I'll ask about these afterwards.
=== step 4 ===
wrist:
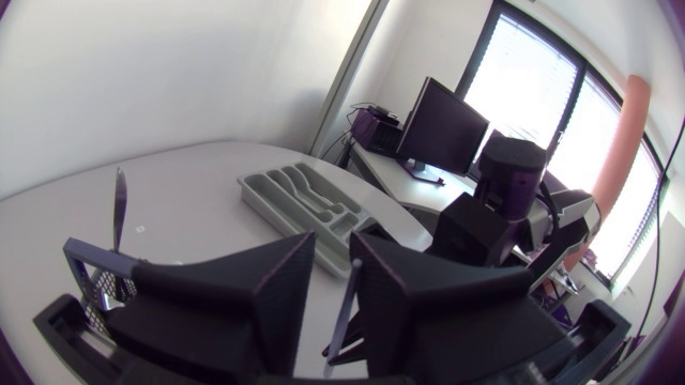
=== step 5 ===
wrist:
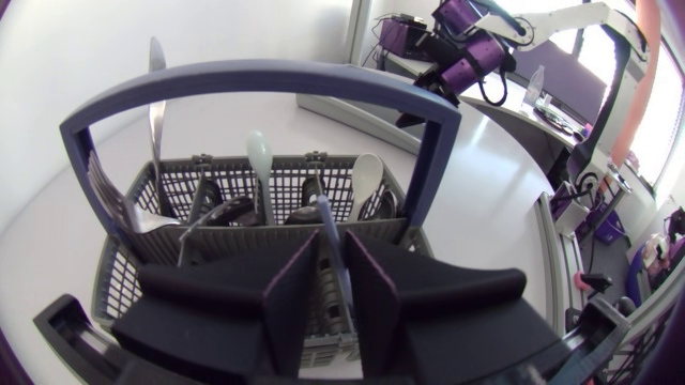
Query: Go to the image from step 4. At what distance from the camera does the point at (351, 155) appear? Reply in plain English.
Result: It's 1.55 metres away.
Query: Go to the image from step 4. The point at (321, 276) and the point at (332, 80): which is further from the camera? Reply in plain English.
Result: The point at (332, 80) is deeper.
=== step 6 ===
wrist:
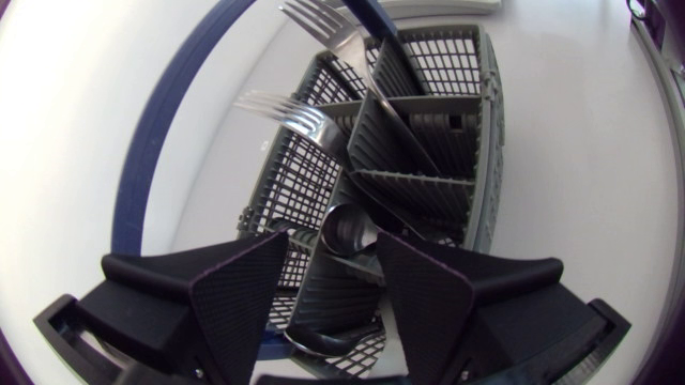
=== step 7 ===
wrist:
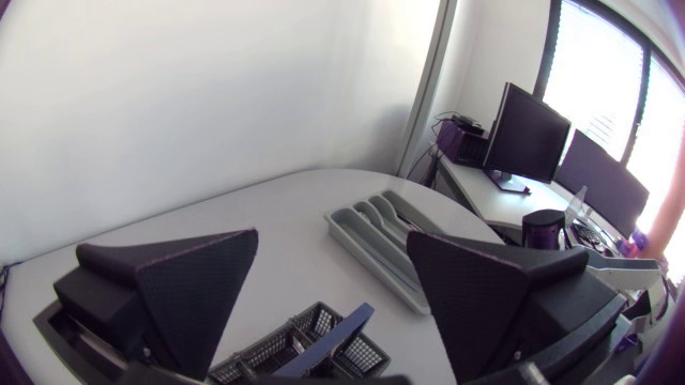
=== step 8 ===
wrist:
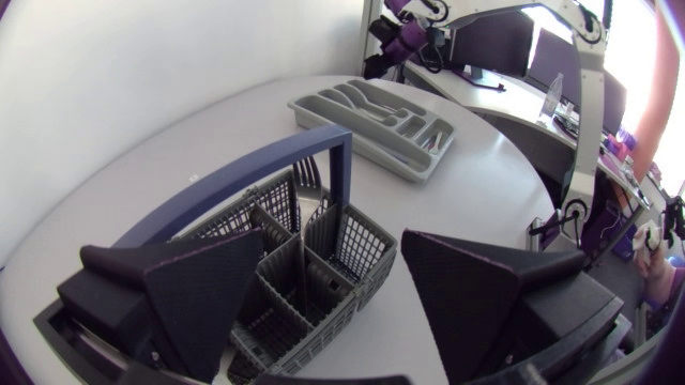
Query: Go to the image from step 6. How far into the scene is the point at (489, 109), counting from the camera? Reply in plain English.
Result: Roughly 0.10 metres from the viewpoint.
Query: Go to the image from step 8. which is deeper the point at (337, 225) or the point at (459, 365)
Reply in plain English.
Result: It's the point at (337, 225).
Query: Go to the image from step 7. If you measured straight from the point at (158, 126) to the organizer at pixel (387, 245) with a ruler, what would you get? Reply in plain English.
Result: Just about 0.64 metres.
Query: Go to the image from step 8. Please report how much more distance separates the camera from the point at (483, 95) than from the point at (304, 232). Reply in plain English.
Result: Just about 0.76 metres.
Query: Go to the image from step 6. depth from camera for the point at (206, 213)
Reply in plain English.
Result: 0.47 metres from the camera.
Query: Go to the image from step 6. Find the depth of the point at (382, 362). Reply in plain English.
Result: Depth: 0.17 metres.
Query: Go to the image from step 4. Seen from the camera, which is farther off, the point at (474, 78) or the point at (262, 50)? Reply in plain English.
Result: The point at (474, 78) is farther.
